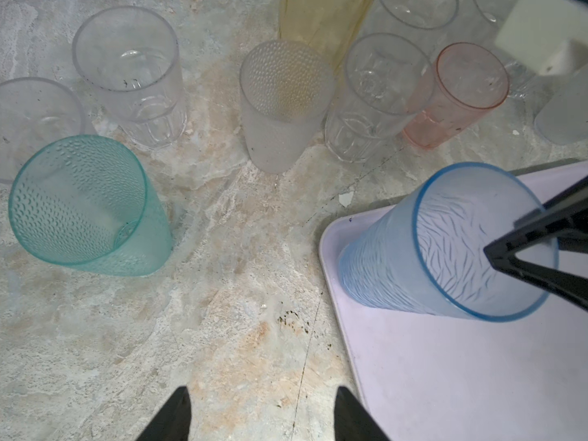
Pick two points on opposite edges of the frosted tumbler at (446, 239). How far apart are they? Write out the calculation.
Real size ≈ 8.0 cm
Edge pixels: (439, 314), (455, 164)
Size in the image = √((455 − 439)² + (314 − 164)²) = 151 px
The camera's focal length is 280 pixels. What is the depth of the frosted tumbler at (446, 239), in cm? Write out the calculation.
Depth = focal length × real size / size in the image = 280 × 8.0 / 151 = 14.8 cm
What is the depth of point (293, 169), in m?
0.310
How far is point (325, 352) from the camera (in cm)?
26.4
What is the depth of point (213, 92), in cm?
32.7
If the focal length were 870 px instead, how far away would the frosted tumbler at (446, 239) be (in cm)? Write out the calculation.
Depth = focal length × real size / size in the image = 870 × 8.0 / 151 = 46.1 cm
